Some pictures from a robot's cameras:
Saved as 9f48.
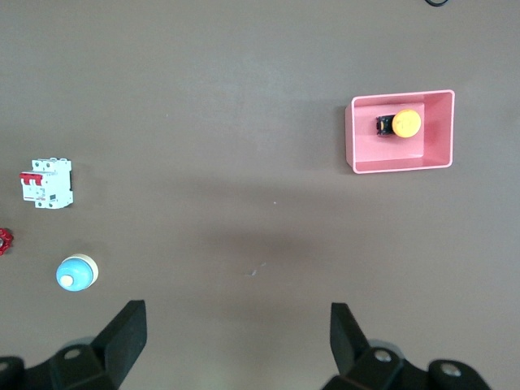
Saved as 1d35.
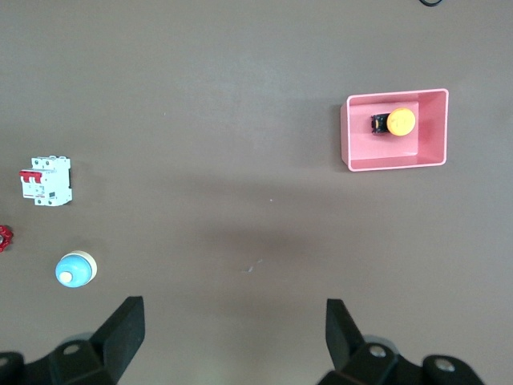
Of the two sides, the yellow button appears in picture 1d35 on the right.
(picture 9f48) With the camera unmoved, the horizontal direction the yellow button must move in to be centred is left.
